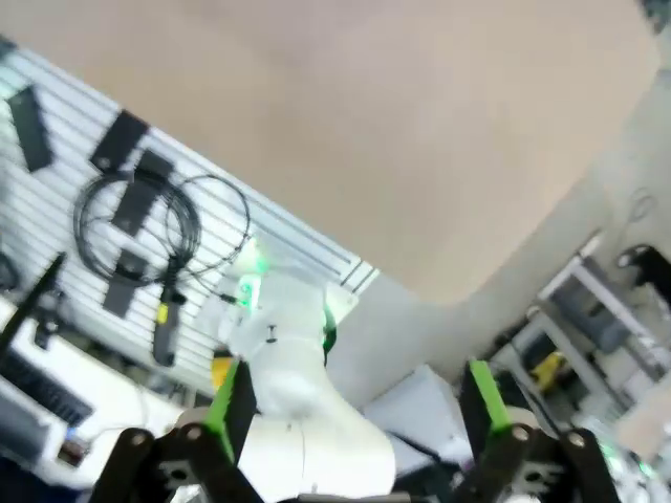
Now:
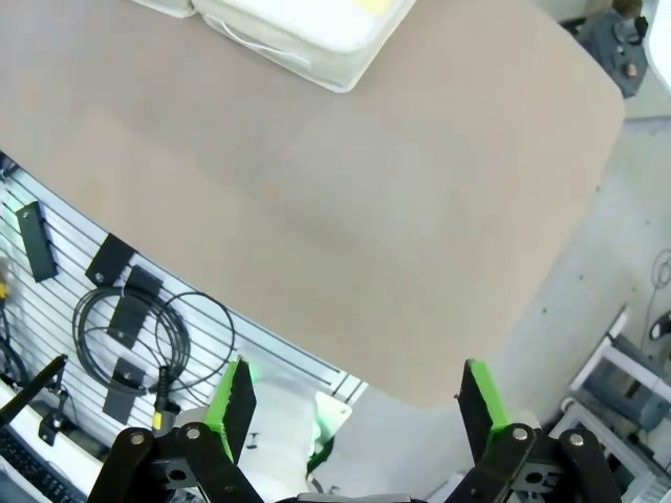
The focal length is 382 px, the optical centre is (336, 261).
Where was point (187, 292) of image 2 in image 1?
[200, 176]
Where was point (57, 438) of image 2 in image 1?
[53, 342]
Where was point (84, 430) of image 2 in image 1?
[79, 328]
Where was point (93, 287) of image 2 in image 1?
[96, 174]
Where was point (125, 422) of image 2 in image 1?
[124, 319]
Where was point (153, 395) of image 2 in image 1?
[159, 287]
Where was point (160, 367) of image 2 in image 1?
[170, 258]
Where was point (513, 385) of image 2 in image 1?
[484, 286]
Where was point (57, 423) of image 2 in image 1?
[53, 326]
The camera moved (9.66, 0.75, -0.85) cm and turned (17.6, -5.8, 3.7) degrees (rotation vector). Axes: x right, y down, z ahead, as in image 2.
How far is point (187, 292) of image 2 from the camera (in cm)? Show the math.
Same point in image 1: (200, 176)
Lens distortion: too large to triangulate
Estimated depth ≈ 61.4 cm
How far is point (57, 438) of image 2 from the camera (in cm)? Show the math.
Same point in image 1: (53, 342)
Lens distortion: too large to triangulate
Estimated depth ≈ 59.9 cm
